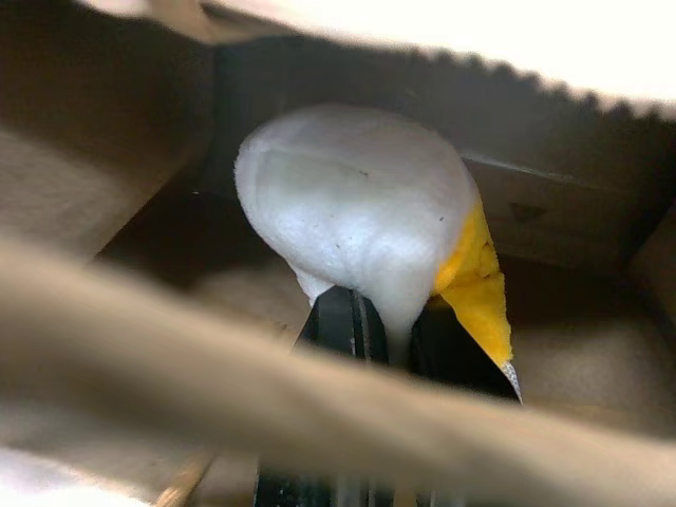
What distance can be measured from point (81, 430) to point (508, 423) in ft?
0.286

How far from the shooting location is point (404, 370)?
2.96 inches

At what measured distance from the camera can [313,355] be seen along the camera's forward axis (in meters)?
0.072

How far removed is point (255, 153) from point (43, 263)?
0.169 ft

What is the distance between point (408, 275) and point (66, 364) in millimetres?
65

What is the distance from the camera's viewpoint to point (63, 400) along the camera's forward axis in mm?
78

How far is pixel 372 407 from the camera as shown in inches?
2.53

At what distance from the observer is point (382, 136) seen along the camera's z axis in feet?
0.253

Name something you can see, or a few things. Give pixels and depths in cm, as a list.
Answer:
- white-and-yellow egg plush (359, 227): 7.1 cm

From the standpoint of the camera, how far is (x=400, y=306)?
0.073 m

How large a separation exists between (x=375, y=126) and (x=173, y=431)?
0.067 meters

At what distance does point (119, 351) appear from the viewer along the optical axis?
0.075 meters

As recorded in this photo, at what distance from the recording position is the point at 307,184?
7.6 cm

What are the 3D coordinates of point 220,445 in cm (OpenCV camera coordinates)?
(-1.8, 3.1, 6.8)

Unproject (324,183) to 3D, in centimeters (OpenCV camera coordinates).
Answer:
(-0.1, -1.3, 7.5)
